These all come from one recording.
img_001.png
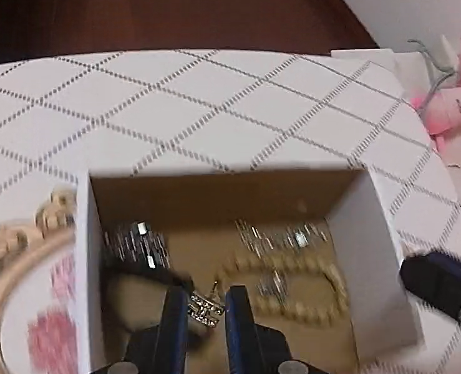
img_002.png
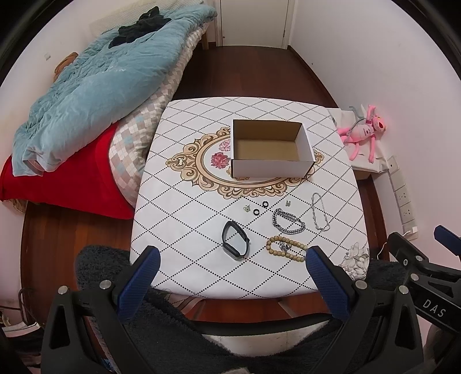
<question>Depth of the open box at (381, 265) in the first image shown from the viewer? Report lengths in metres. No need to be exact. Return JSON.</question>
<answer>{"answer_m": 0.22}</answer>
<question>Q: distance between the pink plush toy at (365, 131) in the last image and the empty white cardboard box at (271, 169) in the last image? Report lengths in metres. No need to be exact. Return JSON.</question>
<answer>{"answer_m": 0.76}</answer>
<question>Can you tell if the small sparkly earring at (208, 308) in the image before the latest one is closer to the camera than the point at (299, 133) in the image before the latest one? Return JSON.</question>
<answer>{"answer": true}</answer>
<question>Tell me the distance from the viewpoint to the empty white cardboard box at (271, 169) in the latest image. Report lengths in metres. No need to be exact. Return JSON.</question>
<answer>{"answer_m": 0.37}</answer>
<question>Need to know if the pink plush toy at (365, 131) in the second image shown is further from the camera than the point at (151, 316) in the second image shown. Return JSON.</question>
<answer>{"answer": true}</answer>
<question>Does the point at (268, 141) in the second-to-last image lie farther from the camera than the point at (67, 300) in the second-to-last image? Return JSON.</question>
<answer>{"answer": true}</answer>
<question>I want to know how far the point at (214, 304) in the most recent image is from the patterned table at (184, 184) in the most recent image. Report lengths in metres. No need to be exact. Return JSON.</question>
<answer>{"answer_m": 0.57}</answer>
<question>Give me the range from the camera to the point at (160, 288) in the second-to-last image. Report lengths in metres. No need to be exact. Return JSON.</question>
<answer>{"answer_m": 0.24}</answer>
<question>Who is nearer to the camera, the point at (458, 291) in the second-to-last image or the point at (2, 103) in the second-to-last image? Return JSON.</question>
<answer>{"answer": "point at (458, 291) in the second-to-last image"}</answer>
